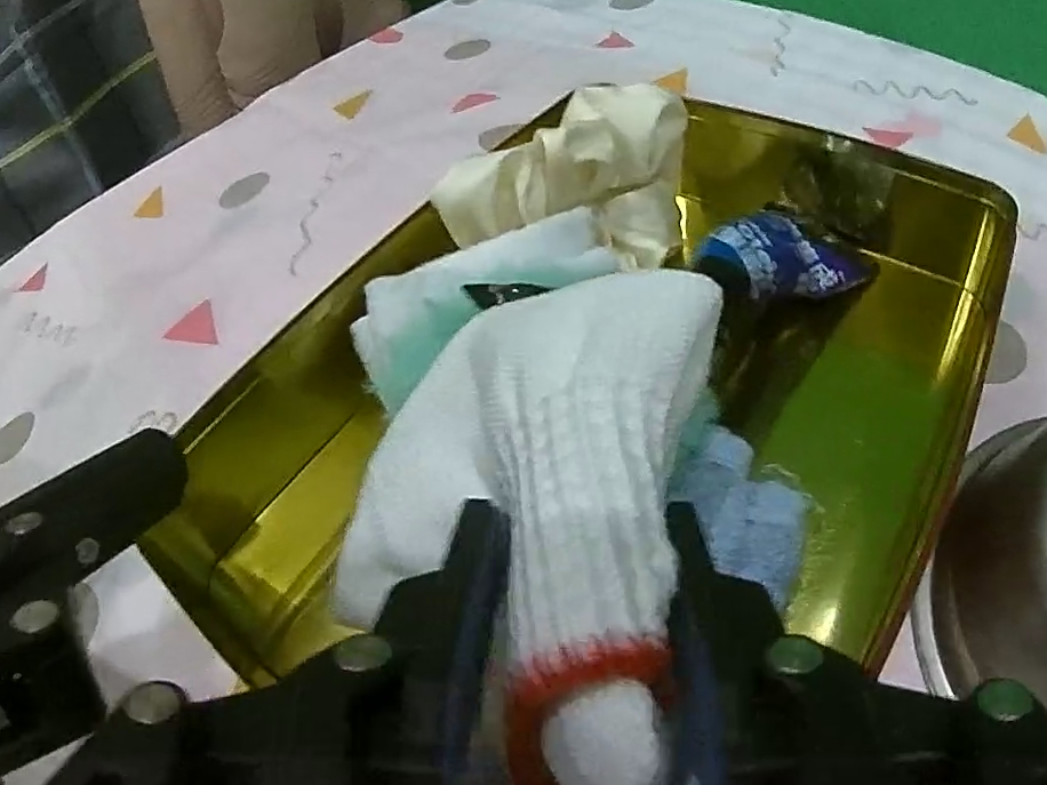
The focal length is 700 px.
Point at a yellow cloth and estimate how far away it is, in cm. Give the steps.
Location: (616, 149)
Edges: (452, 167), (679, 179)
Apparent size = sqrt((679 - 452)^2 + (179 - 167)^2) = 227 px
Actual size ≈ 7.6 cm
Distance = focal length * actual size / apparent size = 700 * 7.6 / 227 = 23.4 cm
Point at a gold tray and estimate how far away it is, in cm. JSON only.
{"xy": [857, 397], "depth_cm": 20.6}
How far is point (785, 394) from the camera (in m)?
0.210
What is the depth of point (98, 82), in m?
0.604
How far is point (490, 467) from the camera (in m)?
0.121
